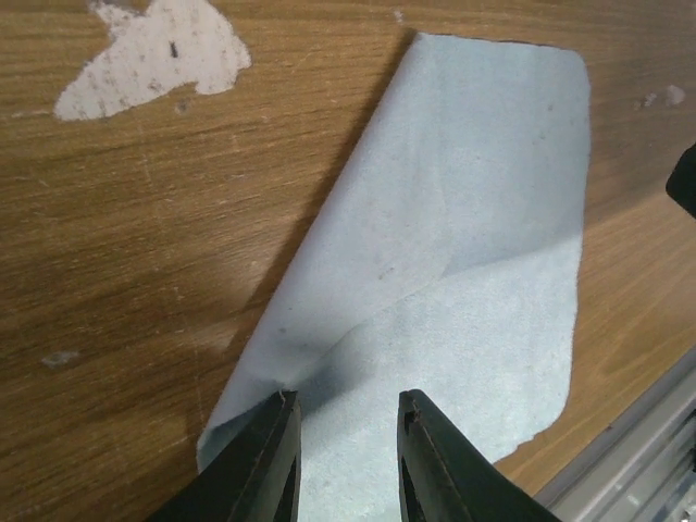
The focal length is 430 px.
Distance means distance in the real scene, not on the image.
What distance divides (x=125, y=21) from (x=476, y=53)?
0.279ft

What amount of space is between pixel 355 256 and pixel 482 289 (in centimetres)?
5.0

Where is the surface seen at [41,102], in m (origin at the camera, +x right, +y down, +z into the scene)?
(-0.047, -0.025, 0.065)

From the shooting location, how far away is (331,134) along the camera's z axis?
9.3 centimetres

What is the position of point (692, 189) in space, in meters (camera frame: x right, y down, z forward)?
(0.101, -0.022, 0.123)

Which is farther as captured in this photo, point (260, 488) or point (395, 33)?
point (395, 33)

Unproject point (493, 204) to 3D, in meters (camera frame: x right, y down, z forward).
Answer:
(0.043, -0.018, 0.126)

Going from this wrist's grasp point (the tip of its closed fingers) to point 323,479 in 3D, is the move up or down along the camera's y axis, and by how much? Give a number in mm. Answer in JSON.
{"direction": "down", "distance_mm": 21}

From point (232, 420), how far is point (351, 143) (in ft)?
0.219

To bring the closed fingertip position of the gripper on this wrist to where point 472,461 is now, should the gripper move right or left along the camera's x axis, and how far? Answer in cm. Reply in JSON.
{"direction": "right", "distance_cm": 1.8}

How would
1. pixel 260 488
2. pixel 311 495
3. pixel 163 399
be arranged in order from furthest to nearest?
pixel 311 495 > pixel 163 399 > pixel 260 488

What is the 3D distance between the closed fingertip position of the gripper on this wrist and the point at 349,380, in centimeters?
1.3

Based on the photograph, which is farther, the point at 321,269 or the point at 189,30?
the point at 321,269

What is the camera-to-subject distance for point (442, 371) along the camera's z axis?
125 mm

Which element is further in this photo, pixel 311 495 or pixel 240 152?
pixel 311 495

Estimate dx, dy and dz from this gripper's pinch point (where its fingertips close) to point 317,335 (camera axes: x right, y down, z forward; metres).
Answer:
(-0.008, -0.018, 0.004)

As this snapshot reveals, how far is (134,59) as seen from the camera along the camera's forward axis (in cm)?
7.1

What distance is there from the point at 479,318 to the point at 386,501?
0.198 feet

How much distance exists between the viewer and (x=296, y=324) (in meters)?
0.096

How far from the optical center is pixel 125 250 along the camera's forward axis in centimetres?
7.5

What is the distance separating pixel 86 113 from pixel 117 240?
21 mm

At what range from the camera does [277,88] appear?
8.5cm

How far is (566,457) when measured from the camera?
17.9cm

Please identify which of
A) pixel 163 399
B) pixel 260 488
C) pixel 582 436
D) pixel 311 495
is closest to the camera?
pixel 260 488

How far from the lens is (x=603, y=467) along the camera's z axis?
218 millimetres

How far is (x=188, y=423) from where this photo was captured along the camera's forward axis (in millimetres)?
87
